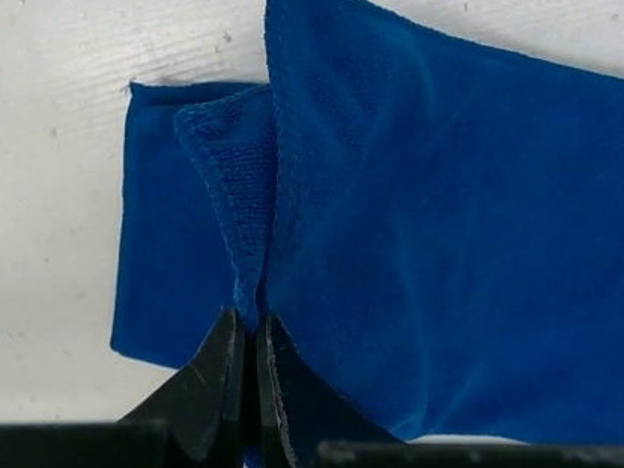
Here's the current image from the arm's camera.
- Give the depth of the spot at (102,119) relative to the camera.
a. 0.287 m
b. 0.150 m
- a. 0.287 m
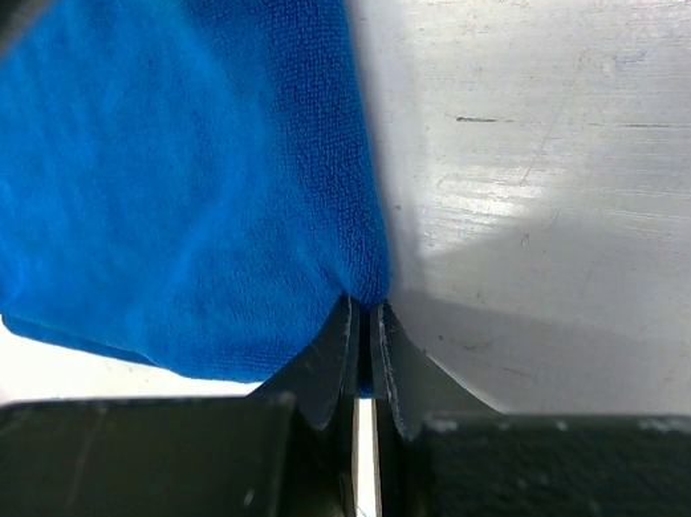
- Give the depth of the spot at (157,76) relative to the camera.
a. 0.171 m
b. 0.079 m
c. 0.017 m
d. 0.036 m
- a. 0.171 m
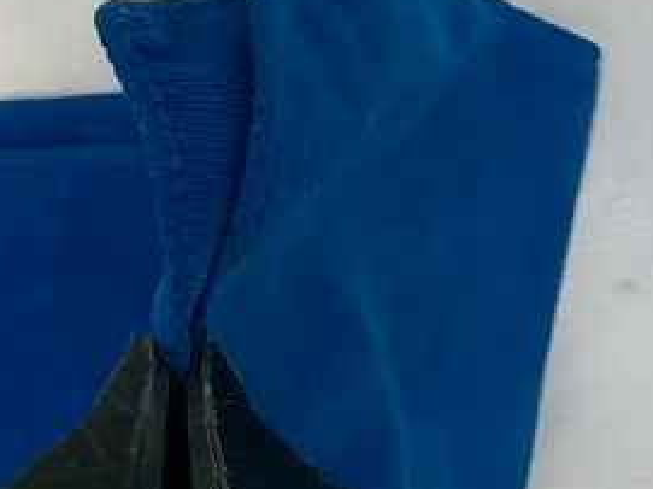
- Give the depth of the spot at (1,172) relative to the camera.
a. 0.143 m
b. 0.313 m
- b. 0.313 m
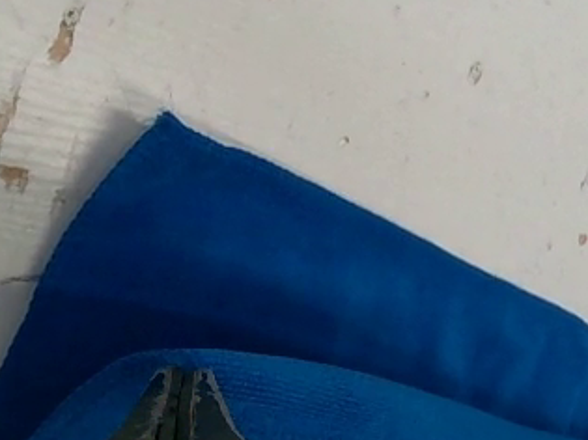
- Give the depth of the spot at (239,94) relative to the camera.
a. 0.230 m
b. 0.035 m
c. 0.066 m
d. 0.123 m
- a. 0.230 m
